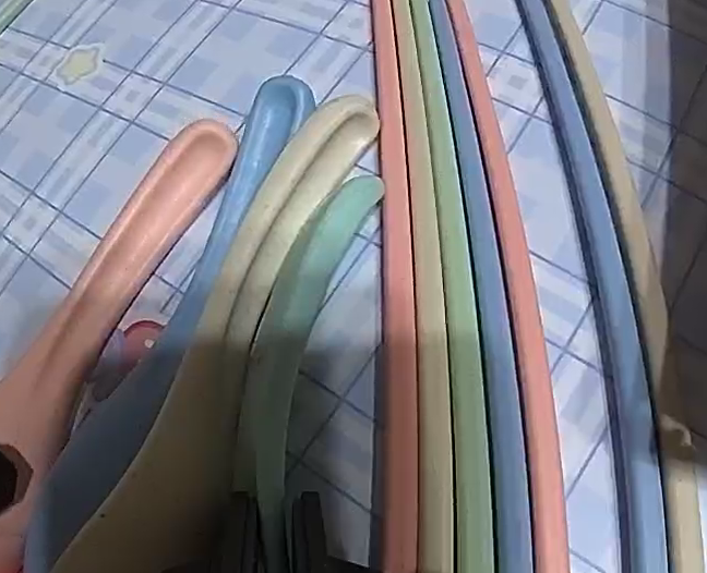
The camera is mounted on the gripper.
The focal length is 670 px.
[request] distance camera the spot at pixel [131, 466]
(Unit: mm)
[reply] Around 124 mm
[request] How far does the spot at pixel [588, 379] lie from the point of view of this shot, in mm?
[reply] Around 133 mm
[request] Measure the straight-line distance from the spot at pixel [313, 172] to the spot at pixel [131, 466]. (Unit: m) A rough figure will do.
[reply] Around 0.08 m
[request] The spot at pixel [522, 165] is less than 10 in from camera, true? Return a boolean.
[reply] True
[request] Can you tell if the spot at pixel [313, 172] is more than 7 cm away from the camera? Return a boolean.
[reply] True
